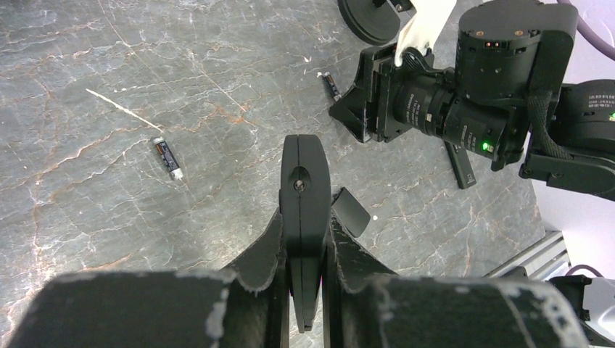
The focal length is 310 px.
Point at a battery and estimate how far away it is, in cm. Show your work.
Pixel: (159, 141)
Opposite edges: (157, 138), (179, 178)
Span in the image = √((179 − 157)² + (178 − 138)²) = 46 px
True span ≈ 4.2 cm
Distance from the camera = focal length × true span / span in the image = 310 × 4.2 / 46 = 28.3 cm
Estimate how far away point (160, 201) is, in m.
0.286
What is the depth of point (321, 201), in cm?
9.2
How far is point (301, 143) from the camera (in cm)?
9.0
